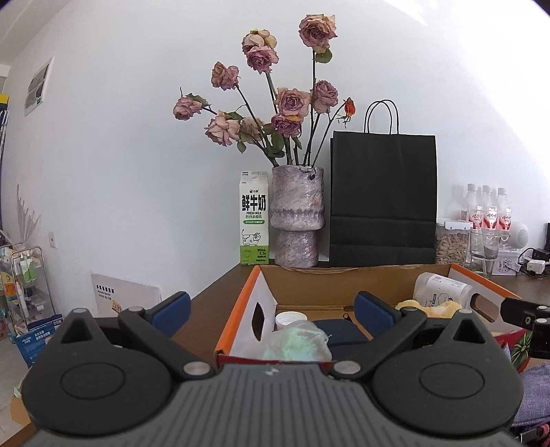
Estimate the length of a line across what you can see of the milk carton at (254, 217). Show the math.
Actual size ≈ 6.9 cm
Endpoints: (240, 217), (268, 217)
Size in pixels = 268 - 240 = 28 px
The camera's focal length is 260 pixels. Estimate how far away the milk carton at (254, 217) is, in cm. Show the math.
Depth = focal length * actual size / size in pixels = 260 * 6.9 / 28 = 64.1 cm
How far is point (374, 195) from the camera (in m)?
0.546
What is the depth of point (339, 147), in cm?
55.5
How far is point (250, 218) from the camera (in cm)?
62.6
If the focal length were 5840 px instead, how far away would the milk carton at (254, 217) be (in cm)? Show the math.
Depth = focal length * actual size / size in pixels = 5840 * 6.9 / 28 = 1439.1 cm
